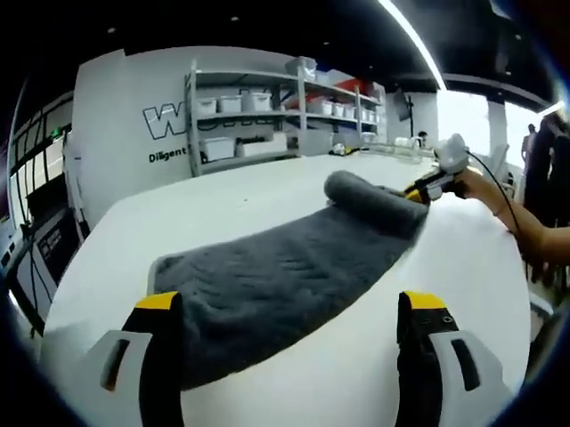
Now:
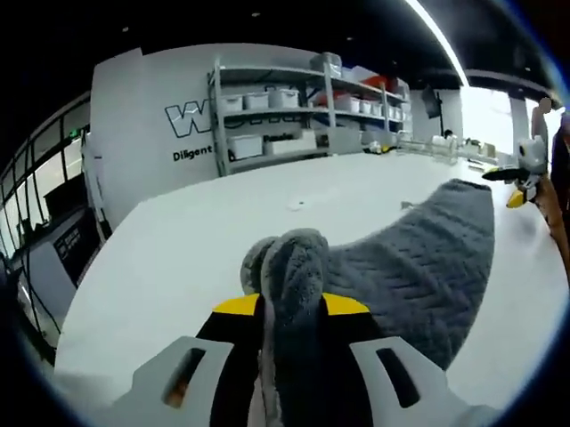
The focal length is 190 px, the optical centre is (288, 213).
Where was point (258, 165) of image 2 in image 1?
[228, 167]
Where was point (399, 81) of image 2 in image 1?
[375, 84]
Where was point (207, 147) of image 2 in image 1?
[181, 149]
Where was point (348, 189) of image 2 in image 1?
[293, 188]
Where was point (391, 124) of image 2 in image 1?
[364, 126]
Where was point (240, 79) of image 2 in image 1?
[215, 82]
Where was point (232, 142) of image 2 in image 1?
[204, 145]
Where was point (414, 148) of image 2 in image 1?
[380, 149]
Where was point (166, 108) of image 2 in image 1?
[143, 110]
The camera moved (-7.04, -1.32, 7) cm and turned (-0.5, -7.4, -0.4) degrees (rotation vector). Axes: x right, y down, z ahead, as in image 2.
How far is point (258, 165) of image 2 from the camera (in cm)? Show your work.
In image 1: (228, 167)
Lens distortion: small
With the camera's turn undone = (228, 167) rotated by (0.5, 7.4, 0.4) degrees = (254, 166)
Disparity in x = 254 - 258 = -4 px, too small to triangulate
Depth by eye ~ 259.9 cm
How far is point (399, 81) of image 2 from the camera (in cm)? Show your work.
In image 1: (375, 84)
Lens distortion: too large to triangulate
Depth by eye ~ 345.3 cm
